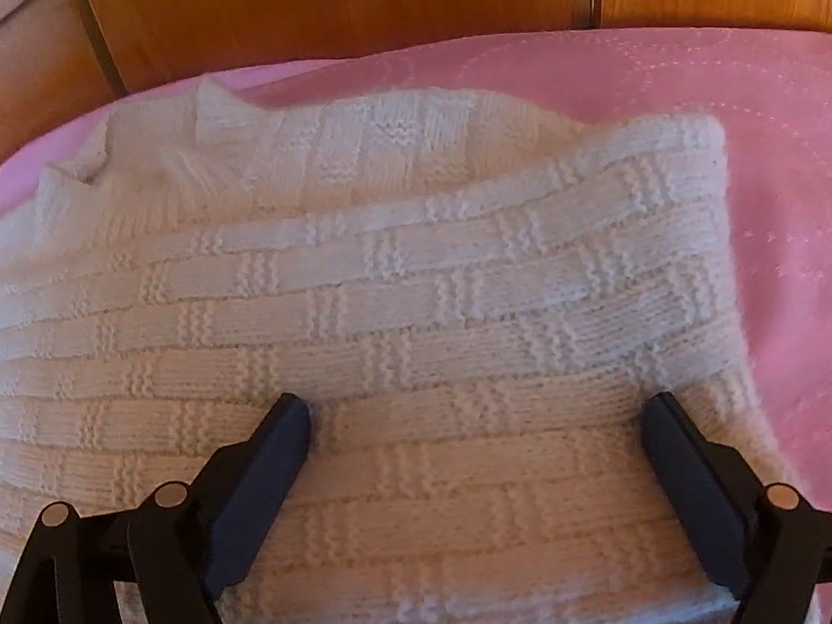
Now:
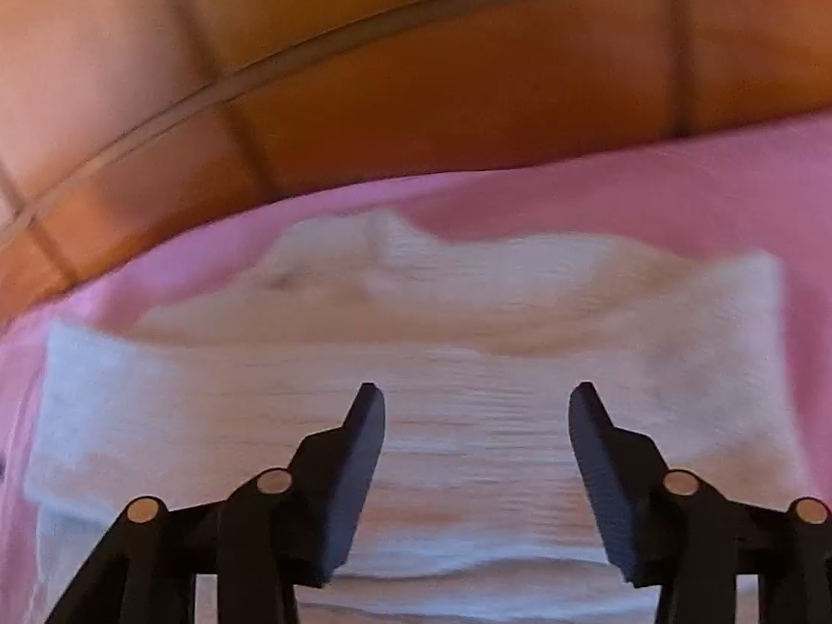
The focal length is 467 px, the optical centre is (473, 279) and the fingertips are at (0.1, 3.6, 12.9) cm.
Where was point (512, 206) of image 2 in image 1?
[370, 79]
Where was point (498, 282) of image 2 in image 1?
[325, 151]
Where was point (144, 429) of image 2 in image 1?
out of view
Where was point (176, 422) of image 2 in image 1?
[1, 363]
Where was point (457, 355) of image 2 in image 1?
[263, 244]
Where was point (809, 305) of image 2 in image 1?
[752, 193]
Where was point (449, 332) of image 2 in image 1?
[258, 214]
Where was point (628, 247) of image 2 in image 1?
[508, 108]
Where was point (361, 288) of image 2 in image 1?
[163, 170]
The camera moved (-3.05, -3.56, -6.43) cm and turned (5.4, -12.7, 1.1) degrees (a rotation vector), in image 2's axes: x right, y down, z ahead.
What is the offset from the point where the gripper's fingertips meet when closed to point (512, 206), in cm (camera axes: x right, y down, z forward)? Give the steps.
Match in image 1: (370, 79)
Lens distortion: too large to triangulate
Estimated depth ≈ 33.1 cm
Right of the camera = (x - centre x) × depth / focal length = (512 - 473) × 33.1 / 467 = 2.8 cm
Down from the camera = (y - centre y) × depth / focal length = (206 - 279) × 33.1 / 467 = -5.2 cm
Offset = (right, down, depth) - fingertips = (2.8, -5.2, 33.1) - (0.1, 3.6, 12.9) = (2.7, -8.8, 20.2) cm
If I closed now, would that point be between the fingertips? no
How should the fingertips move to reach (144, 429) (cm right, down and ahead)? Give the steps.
Match in image 1: out of view, so can't triangulate
Estimated depth ≈ 24.3 cm
Right of the camera ≈ -22.1 cm
Down from the camera ≈ 10.1 cm
Offset = (right, down, depth) - fingertips = (-22.1, 10.1, 24.3) - (0.1, 3.6, 12.9) = (-22.2, 6.5, 11.4) cm
If I closed now, would that point be between the fingertips? no
